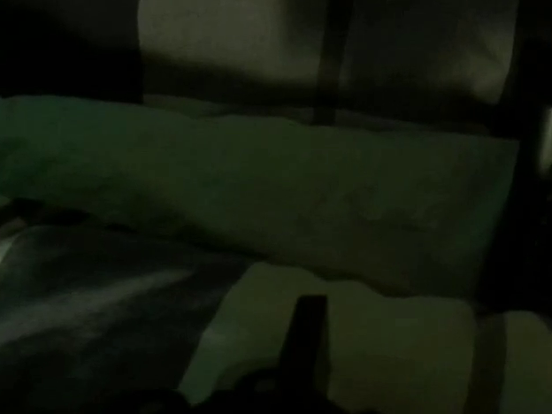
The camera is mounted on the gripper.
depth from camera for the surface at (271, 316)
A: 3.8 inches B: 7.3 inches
B
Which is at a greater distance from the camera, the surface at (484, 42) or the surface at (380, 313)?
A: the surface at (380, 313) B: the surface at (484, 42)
B
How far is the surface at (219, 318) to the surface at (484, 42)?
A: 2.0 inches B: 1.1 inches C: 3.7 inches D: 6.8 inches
D
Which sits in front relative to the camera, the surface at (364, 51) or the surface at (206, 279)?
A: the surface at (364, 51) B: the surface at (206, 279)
B
